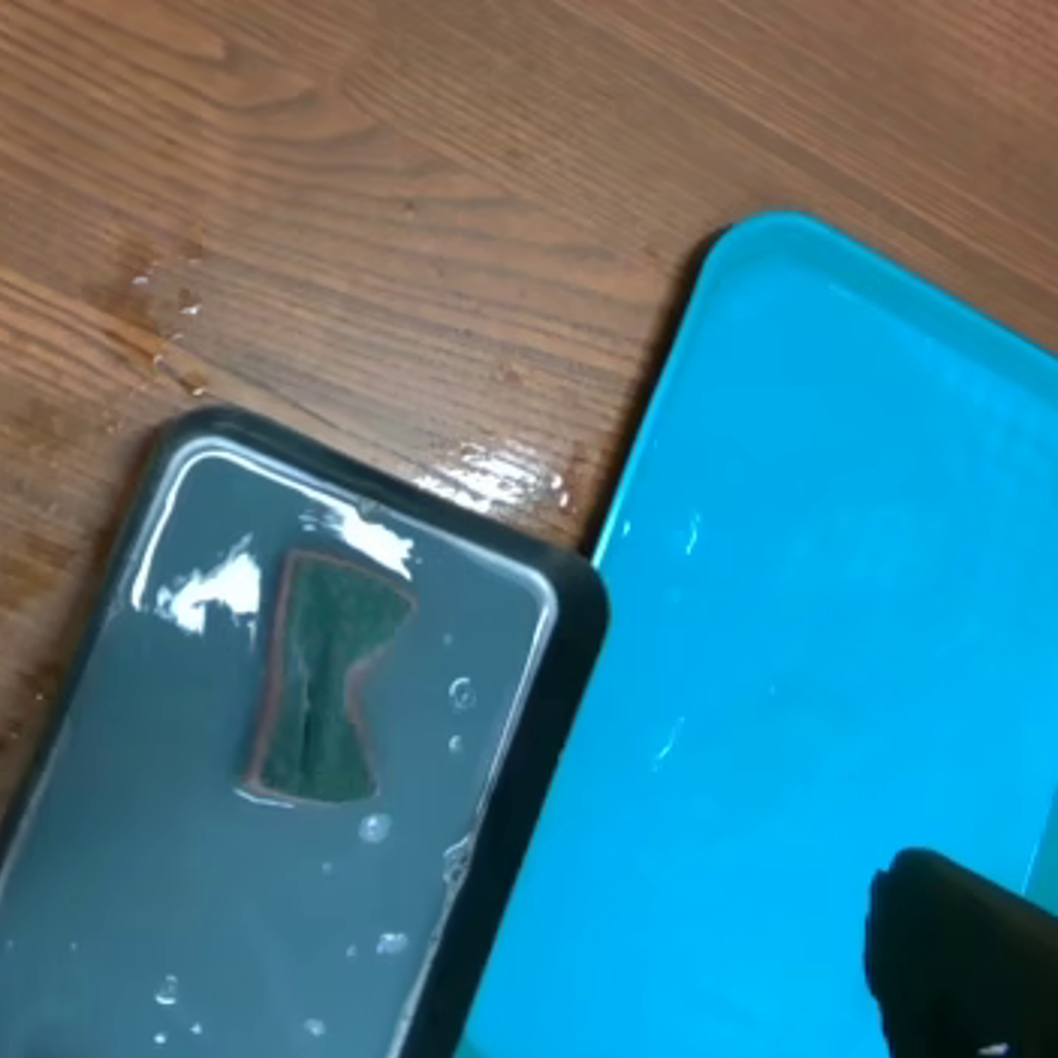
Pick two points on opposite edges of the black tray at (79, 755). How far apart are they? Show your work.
Physical size ≈ 19.2 cm
Opposite edges: (46, 735), (500, 916)
Size in pixels = √((500 - 46)² + (916 - 735)²) = 489 px
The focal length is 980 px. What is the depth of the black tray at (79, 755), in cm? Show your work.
Distance = focal length · physical size / size in pixels = 980 · 19.2 / 489 = 38.5 cm
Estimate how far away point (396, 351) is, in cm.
40.7
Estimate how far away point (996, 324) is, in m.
0.468
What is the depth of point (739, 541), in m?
0.444
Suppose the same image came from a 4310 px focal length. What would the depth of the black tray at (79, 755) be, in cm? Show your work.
Distance = focal length · physical size / size in pixels = 4310 · 19.2 / 489 = 169.2 cm
